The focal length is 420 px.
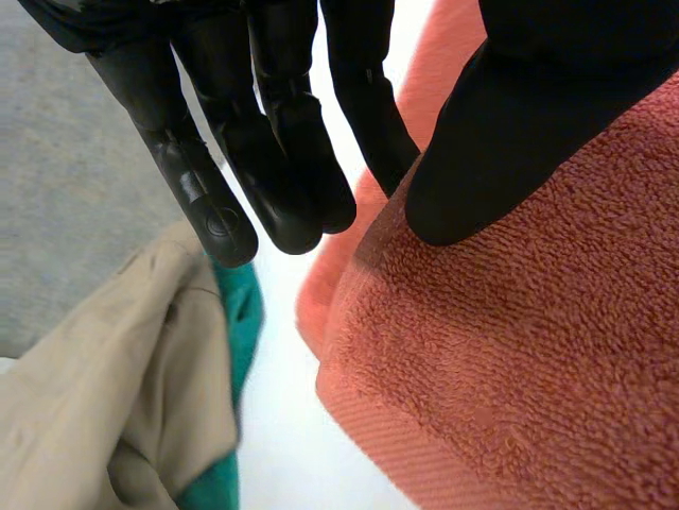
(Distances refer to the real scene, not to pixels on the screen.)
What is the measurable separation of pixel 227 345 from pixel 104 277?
0.383 metres

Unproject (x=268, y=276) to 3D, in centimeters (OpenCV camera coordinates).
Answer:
(-6.2, 1.6, 36.3)

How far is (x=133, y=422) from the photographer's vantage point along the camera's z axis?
0.911 ft

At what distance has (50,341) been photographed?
12.92 inches

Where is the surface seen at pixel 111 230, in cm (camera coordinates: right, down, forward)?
(-33.2, -4.1, 60.0)

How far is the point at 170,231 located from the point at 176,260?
4.3 cm

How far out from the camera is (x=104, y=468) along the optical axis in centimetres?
22.7

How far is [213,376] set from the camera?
0.321 m

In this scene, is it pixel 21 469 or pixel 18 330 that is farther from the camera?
pixel 18 330

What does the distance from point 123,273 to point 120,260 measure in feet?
0.887

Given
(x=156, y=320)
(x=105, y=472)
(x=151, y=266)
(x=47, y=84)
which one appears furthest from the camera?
(x=47, y=84)

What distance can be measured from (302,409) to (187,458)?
10.1 cm

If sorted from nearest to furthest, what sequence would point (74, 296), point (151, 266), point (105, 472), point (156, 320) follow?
point (105, 472)
point (156, 320)
point (151, 266)
point (74, 296)

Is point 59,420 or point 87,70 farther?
point 87,70

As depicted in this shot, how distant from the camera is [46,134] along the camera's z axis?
53.1cm

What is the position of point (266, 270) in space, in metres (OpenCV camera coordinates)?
(-0.066, 0.011, 0.371)

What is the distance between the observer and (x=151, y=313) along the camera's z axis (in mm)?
290

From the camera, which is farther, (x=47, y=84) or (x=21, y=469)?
(x=47, y=84)

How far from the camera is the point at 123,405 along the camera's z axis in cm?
24.8

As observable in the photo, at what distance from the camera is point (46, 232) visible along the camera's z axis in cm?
56.2

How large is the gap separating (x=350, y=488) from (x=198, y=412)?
14.7cm

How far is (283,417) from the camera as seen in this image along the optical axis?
0.274m

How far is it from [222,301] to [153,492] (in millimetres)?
163
